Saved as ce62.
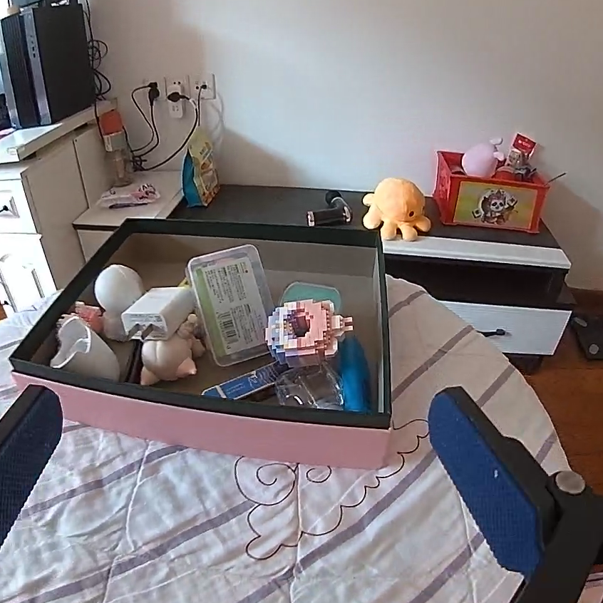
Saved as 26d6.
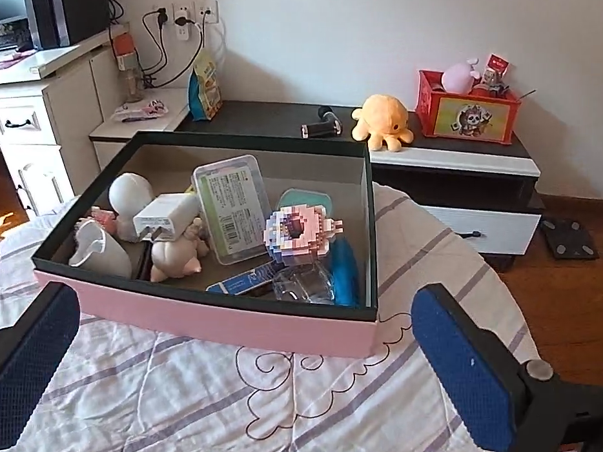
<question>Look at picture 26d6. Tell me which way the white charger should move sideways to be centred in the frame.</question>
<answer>right</answer>
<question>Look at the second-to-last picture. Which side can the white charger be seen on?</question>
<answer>left</answer>
